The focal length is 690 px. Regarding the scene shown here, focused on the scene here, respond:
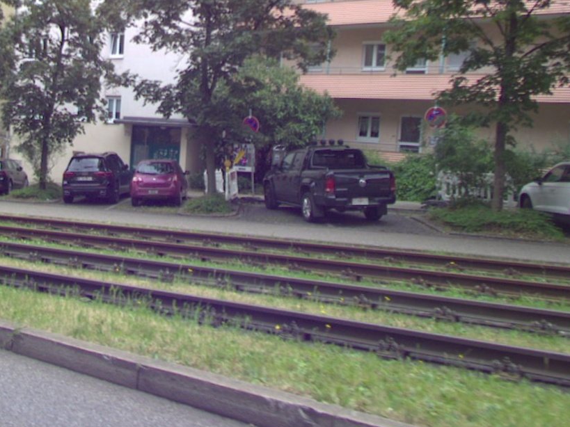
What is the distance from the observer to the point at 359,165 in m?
18.8

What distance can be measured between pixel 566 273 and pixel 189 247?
15.0ft

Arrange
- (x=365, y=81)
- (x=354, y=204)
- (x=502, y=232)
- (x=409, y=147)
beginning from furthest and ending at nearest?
1. (x=365, y=81)
2. (x=409, y=147)
3. (x=354, y=204)
4. (x=502, y=232)

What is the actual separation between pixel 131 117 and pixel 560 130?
51.2 ft

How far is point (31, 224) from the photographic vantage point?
13354mm

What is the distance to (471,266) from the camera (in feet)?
31.3

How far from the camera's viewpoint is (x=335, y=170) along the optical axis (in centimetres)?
1729

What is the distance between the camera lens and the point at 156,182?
21394 millimetres

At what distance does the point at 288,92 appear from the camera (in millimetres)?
25362

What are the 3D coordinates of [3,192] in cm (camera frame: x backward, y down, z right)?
(-2699, -72, -1142)

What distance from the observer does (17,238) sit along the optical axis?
36.4ft

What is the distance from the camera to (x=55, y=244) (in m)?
10.5

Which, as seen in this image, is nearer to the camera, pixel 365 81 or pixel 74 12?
pixel 74 12

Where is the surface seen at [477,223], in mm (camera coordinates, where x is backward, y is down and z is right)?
(-16513, 160, 4023)

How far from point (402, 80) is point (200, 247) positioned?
18.2m

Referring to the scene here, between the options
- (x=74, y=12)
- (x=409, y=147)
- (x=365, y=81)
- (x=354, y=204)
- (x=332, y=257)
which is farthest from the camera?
(x=365, y=81)

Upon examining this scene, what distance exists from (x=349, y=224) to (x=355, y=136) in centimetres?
1057

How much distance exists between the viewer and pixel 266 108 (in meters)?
25.4

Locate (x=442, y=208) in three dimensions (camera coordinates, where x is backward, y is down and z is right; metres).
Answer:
(-18.27, -0.16, 3.70)

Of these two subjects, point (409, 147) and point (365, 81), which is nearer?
point (409, 147)

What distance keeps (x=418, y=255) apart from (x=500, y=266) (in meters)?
0.98

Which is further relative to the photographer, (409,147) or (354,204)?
(409,147)

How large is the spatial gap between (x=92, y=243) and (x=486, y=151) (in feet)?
32.7
